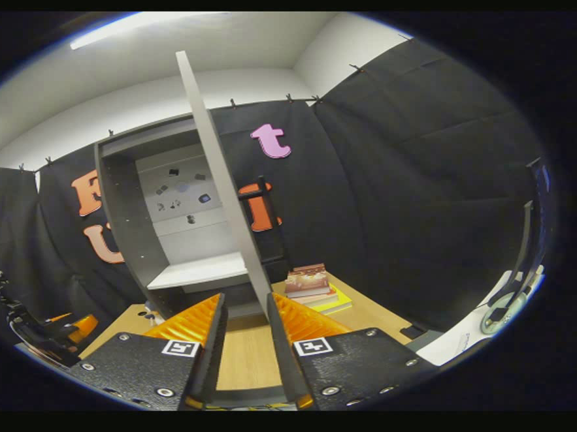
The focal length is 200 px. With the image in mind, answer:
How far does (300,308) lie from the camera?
0.386 ft

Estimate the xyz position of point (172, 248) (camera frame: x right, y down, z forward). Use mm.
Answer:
(-545, 173, 812)

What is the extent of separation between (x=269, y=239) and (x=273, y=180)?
1.195 feet

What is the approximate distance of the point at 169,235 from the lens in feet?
2.64

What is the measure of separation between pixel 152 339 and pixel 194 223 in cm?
88.7

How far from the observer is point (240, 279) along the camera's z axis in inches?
38.78

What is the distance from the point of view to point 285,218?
102.6 centimetres

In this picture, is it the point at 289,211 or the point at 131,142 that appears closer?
the point at 131,142

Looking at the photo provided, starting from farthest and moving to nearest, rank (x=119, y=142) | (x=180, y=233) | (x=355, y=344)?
(x=180, y=233) > (x=119, y=142) > (x=355, y=344)

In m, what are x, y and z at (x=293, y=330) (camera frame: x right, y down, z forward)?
(0.007, 0.070, 0.091)

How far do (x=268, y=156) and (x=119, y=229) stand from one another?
0.80 meters

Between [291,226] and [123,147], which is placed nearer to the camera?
[123,147]

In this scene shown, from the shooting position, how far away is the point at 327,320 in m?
0.10

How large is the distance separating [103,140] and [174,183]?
1.456 ft

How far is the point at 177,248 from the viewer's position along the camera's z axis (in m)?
0.82

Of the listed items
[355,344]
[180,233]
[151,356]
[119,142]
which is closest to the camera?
[151,356]

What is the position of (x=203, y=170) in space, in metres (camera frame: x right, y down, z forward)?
(-0.393, -0.253, 0.861)

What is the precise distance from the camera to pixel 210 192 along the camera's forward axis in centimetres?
88.5

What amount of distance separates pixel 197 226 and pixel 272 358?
732 millimetres

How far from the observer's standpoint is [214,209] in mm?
901

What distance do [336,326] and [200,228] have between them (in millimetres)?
896

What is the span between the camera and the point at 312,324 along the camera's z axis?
3.80 inches

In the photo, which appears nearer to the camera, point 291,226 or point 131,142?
point 131,142
